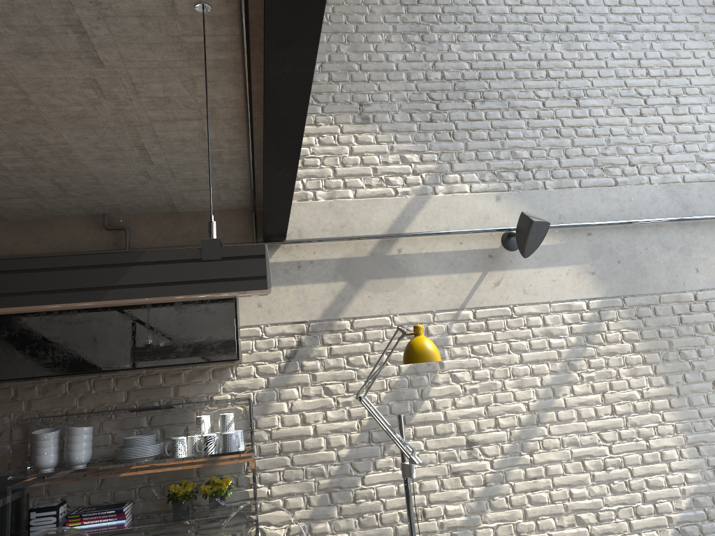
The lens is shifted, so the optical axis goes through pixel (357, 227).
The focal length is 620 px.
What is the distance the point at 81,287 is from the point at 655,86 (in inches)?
177

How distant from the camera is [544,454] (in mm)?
3911

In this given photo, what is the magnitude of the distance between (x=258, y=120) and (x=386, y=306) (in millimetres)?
1760

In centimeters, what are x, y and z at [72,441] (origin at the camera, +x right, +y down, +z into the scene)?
(-154, 115, 334)

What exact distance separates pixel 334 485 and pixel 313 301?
1101 mm

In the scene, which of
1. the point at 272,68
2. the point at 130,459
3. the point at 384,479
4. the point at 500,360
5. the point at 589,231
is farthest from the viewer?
the point at 589,231

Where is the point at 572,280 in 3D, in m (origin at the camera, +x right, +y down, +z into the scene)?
(1.46, 0.36, 4.21)

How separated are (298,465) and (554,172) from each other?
8.57ft

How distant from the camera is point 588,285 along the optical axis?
4.22 m

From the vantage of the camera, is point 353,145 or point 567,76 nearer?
point 353,145

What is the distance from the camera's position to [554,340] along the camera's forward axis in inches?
161

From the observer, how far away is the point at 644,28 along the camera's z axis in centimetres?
479

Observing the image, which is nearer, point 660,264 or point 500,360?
point 500,360

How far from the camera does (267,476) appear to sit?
3.64 meters

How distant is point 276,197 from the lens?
3030mm

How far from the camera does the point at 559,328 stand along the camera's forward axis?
4.12m

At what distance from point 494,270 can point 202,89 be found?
2.50 metres

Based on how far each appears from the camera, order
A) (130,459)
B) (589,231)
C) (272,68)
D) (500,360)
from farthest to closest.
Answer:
(589,231) > (500,360) > (130,459) > (272,68)

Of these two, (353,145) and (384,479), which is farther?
(353,145)

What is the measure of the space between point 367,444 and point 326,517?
47 cm

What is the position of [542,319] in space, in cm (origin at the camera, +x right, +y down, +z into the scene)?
(123, 62, 412)

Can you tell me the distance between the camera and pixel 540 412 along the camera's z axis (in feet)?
13.1

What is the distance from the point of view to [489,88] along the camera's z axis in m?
4.48
